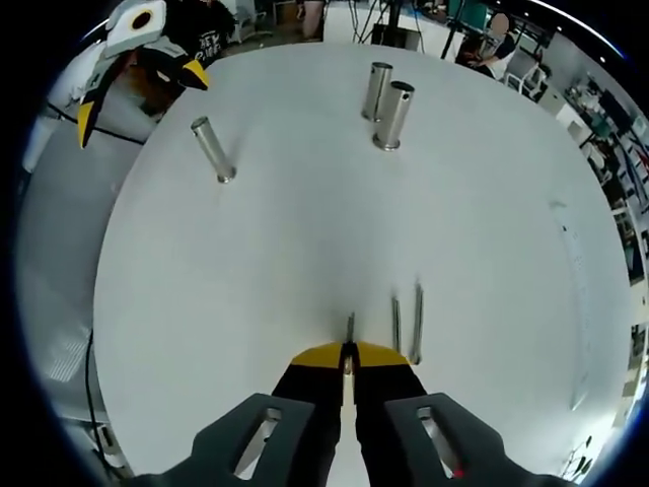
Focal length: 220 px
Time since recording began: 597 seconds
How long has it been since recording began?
It has been 597 seconds since recording began.

What distance is the thin cotter pin @ 351,327 from the camera at (centimeters)? Tell me briefly.
About 12.8 cm from the camera.

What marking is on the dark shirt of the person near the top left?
The dark shirt has white lettering on it.

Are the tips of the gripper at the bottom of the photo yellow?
Yes, the tips of that gripper are yellow.

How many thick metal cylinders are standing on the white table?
There are three thick metal cylinders standing on the table.

